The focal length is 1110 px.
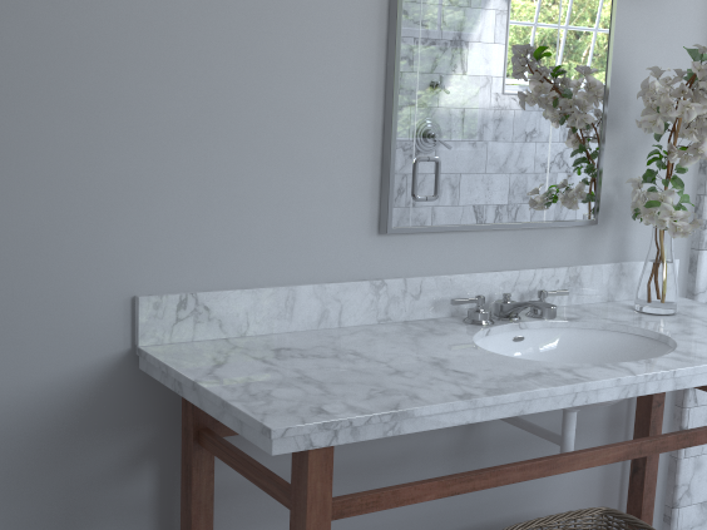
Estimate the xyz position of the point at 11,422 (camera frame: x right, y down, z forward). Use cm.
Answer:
(-70, 32, 230)

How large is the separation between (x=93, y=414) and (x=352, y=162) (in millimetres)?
822

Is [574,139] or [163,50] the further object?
[574,139]

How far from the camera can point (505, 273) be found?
2895 millimetres

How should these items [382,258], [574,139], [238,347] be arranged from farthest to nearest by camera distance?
[574,139] → [382,258] → [238,347]

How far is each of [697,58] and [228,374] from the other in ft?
4.59

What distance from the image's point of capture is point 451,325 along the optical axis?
108 inches

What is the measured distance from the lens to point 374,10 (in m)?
2.58

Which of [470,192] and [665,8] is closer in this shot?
[470,192]

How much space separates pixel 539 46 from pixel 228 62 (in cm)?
85

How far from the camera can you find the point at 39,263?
7.45ft

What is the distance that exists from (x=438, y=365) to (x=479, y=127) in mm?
712

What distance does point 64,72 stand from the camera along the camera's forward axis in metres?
2.24

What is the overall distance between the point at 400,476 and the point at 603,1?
1.35 m

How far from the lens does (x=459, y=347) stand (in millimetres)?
2503

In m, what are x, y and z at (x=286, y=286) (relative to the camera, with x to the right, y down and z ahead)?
(-0.15, 0.05, 2.56)

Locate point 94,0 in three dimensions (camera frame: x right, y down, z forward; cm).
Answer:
(-51, -52, 225)

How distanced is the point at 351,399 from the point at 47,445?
0.71 meters

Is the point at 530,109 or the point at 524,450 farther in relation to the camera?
the point at 524,450

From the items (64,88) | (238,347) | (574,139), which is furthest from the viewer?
(574,139)

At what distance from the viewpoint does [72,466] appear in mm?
2378

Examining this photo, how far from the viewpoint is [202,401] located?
2127mm

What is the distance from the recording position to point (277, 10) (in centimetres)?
246
